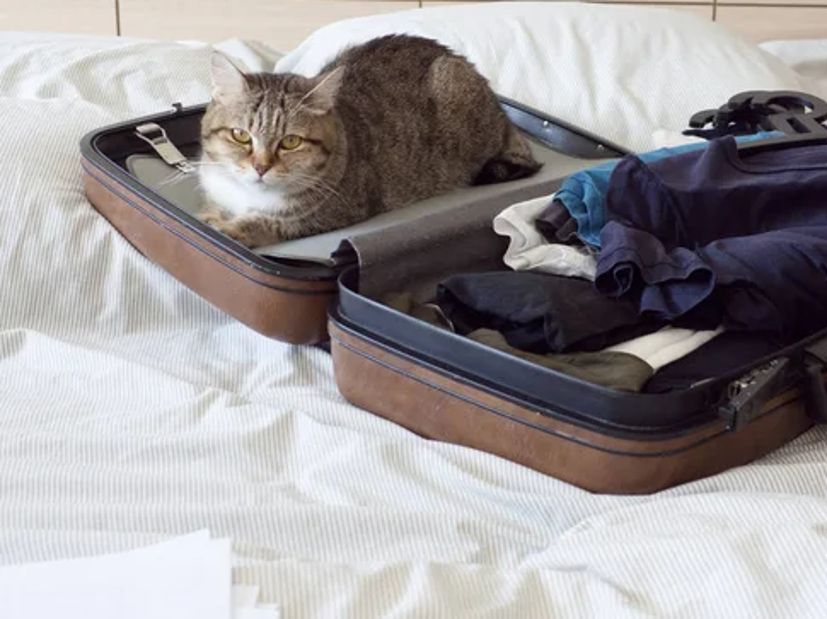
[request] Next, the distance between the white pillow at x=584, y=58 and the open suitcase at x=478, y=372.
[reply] about 92 centimeters
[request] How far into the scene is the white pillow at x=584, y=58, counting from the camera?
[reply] about 241 centimeters
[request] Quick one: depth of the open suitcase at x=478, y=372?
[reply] about 157 centimeters
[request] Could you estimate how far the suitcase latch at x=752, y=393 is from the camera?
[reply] about 151 centimeters
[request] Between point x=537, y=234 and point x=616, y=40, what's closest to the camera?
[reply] point x=537, y=234
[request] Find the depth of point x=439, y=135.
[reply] about 214 centimeters
